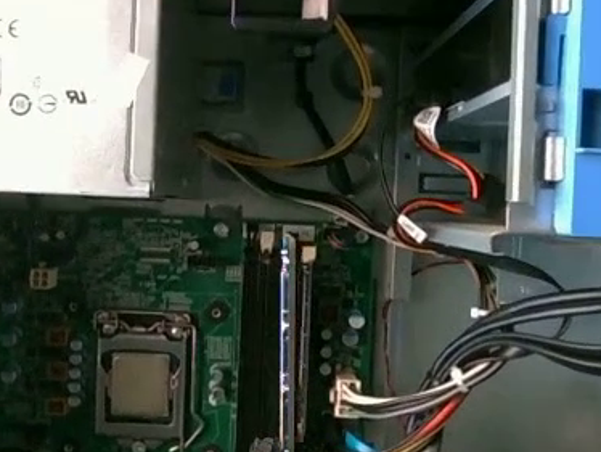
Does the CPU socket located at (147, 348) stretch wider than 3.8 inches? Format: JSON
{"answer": false}

